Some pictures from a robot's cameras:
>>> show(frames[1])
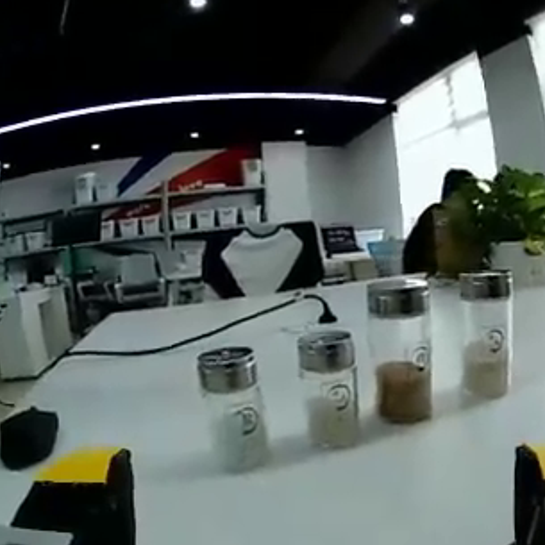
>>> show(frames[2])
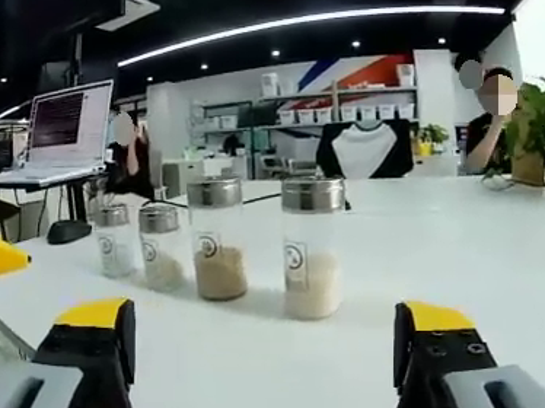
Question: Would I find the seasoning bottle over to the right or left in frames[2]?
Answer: Left

